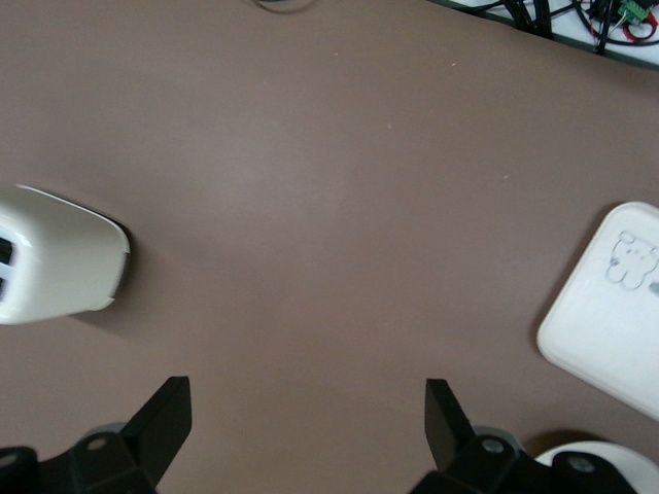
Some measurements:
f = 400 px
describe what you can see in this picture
a plain brown surface fills most of the view, with a white rounded object on the left and a flat white item with a little cartoon drawing on the right. black gripper fingers poke in along the bottom, and some wires are bunched up in the top right corner. another white curved thing is partly hidden behind the right finger.
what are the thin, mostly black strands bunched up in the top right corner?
they're wires or cables.
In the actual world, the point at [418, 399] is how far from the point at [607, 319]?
roughly 25.6 centimeters
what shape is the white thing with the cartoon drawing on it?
a rectangle with rounded corners
